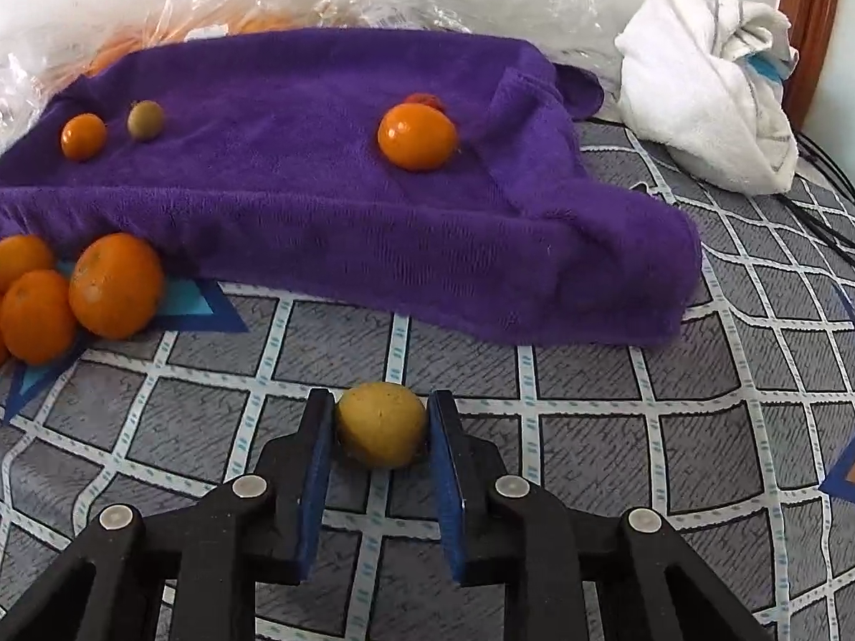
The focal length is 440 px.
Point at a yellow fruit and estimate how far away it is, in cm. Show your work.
Position in the image: (381, 425)
Opposite edges: (378, 469), (383, 381)
Size in pixels = sqrt((383 - 378)**2 + (469 - 381)**2) = 88 px
Physical size ~ 2.3 cm
Depth = focal length * physical size / size in pixels = 440 * 2.3 / 88 = 11.5 cm
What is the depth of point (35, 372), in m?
0.14
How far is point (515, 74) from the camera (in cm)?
18.8
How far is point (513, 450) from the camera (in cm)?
11.8
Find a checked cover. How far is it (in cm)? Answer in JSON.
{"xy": [588, 391], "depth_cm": 12.9}
